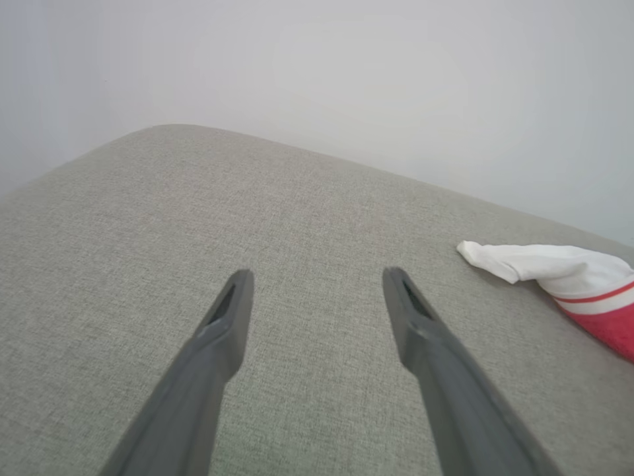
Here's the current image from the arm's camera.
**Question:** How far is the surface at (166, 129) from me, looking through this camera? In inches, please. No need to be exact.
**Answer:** 17 inches

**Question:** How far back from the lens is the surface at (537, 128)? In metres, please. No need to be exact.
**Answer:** 0.51 metres

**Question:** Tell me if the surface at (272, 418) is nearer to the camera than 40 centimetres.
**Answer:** yes

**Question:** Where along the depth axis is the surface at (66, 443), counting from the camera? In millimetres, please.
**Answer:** 146 millimetres

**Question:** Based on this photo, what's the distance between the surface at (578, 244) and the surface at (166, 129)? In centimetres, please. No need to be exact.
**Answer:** 52 centimetres

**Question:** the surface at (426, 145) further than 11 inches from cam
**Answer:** yes

